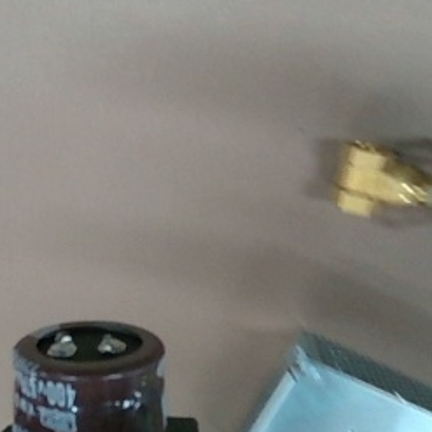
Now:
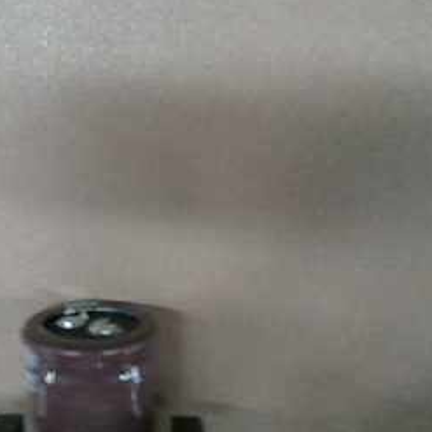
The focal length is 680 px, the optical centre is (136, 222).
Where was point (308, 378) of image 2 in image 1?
[333, 83]
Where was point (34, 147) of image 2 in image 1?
out of view
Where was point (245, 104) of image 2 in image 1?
out of view
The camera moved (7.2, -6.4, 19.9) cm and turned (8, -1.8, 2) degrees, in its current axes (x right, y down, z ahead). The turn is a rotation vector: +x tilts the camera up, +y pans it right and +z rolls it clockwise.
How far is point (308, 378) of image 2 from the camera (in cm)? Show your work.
In image 1: (333, 83)
Lens distortion: small
Corrected for the turn = (333, 83) rotated by (-8, 1.8, -2) degrees = (349, 172)
Disparity in y = 172 - 378 = -206 px
Pixels from centre = 172 - 222 = -50 px
Depth = (focal length * move down - pixels from centre * move ahead) / disparity = (680 * (-6.4) - (-50) * 19.9) / (-206) = (-4352 - (-995)) / (-206) = -3357 / (-206) = 16.3 cm
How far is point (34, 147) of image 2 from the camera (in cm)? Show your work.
In image 1: out of view, so can't triangulate
Depth by eye ≈ 15.6 cm
